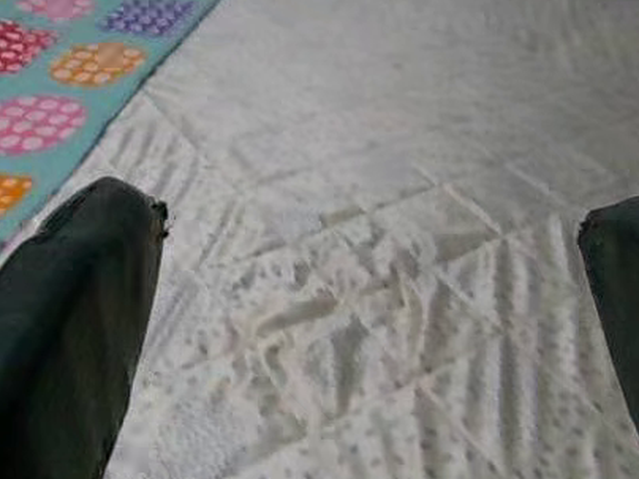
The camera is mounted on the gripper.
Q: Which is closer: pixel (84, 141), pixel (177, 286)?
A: Pixel (177, 286).
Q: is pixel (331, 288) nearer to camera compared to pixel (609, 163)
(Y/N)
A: Y.
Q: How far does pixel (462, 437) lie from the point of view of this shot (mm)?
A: Around 479mm.
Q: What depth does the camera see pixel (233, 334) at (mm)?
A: Around 544mm.
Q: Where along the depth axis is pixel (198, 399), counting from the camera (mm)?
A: Around 496mm.
